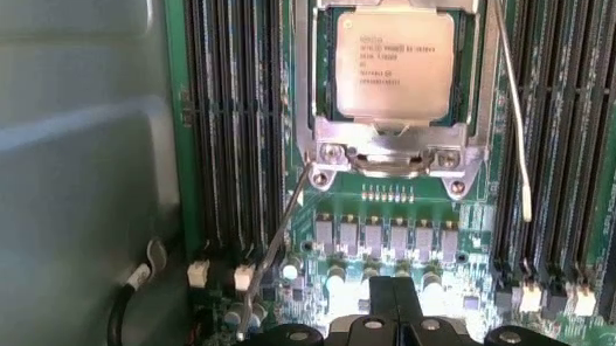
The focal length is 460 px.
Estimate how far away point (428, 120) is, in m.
0.173
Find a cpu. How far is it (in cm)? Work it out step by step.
Pixel: (393, 64)
Edge pixels: (334, 58), (453, 63)
Apparent span = sqrt((453 - 334)^2 + (63 - 58)^2) = 119 px
True span ≈ 4.3 cm
Distance = focal length * true span / apparent span = 460 * 4.3 / 119 = 16.6 cm
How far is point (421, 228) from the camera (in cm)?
18.5
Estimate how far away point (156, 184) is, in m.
0.193
